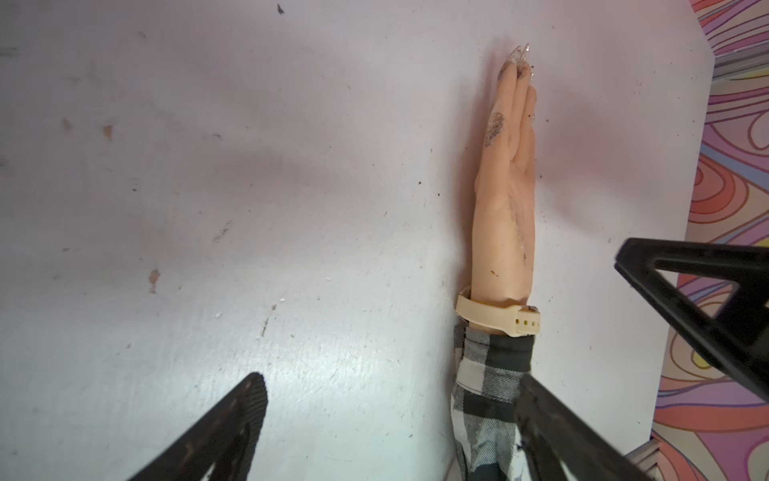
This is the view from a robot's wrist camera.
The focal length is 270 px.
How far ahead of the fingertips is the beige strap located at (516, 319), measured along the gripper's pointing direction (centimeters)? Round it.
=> 8 centimeters in the pointing direction.
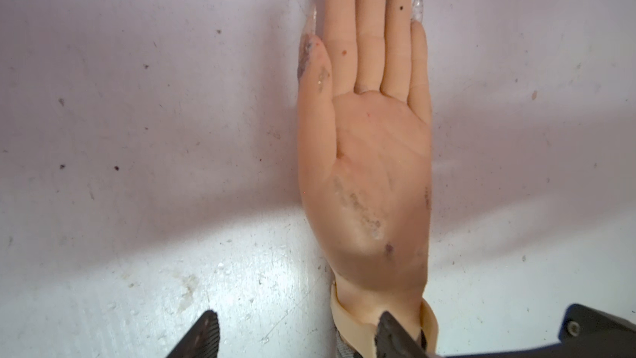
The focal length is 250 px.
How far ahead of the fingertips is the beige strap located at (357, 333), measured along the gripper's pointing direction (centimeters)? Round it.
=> 2 centimeters in the pointing direction.
